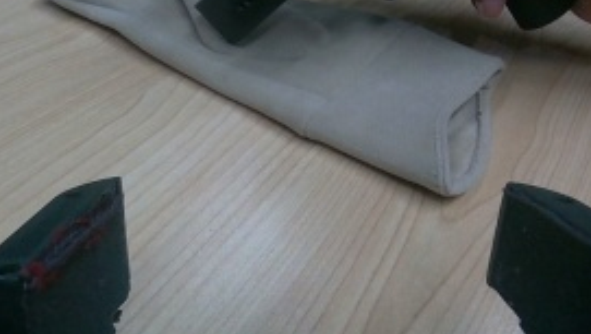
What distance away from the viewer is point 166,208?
0.512 feet

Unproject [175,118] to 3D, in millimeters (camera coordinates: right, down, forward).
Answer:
(-49, -19, 190)

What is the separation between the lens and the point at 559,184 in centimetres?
17.3

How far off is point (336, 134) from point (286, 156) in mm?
21

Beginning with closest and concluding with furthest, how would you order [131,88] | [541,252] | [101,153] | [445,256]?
1. [541,252]
2. [445,256]
3. [101,153]
4. [131,88]

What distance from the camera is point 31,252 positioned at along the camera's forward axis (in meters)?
0.07

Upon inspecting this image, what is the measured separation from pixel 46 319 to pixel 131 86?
155 millimetres

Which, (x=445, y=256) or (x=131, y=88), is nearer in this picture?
(x=445, y=256)

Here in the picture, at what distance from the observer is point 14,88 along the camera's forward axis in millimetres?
200

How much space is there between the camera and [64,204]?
8.2 cm

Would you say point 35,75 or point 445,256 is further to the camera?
point 35,75

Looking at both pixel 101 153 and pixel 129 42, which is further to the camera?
pixel 129 42

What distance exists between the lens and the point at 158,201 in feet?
0.52

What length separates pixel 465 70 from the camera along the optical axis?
0.20 metres

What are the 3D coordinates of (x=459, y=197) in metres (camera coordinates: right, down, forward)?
(0.056, 0.011, 0.166)

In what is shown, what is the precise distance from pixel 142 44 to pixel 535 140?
0.567ft

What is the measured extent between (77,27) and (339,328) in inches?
7.96

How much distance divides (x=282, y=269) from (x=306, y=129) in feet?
0.20

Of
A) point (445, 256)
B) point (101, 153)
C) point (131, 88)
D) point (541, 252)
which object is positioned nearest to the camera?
point (541, 252)

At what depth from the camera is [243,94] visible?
196 millimetres

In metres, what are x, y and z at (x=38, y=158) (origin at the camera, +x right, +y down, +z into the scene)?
(-0.096, -0.003, 0.170)

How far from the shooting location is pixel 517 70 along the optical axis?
224 millimetres

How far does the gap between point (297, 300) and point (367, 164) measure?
0.204 ft
